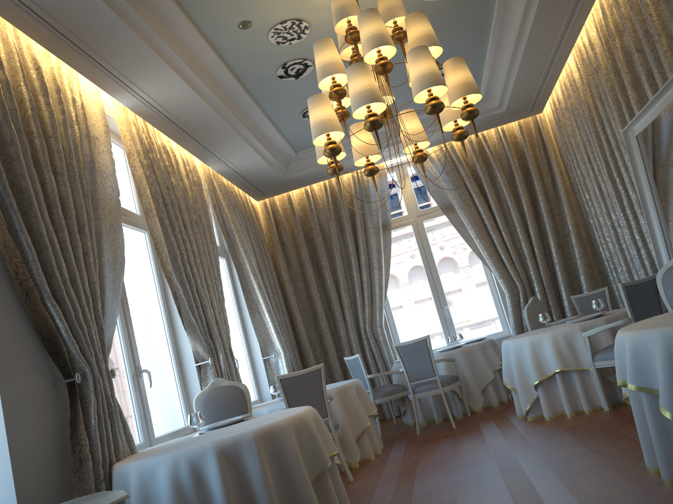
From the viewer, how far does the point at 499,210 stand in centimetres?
934

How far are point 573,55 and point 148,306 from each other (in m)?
6.17

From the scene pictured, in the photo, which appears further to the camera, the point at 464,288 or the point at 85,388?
the point at 464,288

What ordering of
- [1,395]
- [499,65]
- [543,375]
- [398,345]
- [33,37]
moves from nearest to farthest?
[1,395]
[33,37]
[543,375]
[398,345]
[499,65]

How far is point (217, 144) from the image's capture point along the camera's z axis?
7.30 metres

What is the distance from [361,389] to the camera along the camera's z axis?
6544mm

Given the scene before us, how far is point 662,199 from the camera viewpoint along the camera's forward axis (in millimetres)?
5661

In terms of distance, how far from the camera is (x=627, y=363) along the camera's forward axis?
332cm

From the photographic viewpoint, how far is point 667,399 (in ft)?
9.87

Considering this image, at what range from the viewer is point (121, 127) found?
5957 millimetres

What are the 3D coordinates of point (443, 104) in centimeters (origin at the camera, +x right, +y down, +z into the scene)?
(77, -106, 418)

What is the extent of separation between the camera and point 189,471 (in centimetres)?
347

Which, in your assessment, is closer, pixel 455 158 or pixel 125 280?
pixel 125 280

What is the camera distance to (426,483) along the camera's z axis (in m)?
4.57

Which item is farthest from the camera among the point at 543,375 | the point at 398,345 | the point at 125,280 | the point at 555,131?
the point at 555,131

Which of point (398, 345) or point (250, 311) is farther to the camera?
point (250, 311)

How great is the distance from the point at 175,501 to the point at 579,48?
22.7ft

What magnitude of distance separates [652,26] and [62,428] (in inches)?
234

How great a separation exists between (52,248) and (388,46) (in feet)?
9.45

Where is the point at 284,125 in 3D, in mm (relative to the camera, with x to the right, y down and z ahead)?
(-700, -1726, 7909)

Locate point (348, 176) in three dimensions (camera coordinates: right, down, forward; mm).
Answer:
(210, -1299, 10062)

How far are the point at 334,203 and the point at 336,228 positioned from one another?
0.49m

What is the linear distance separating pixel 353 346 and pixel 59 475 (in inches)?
236
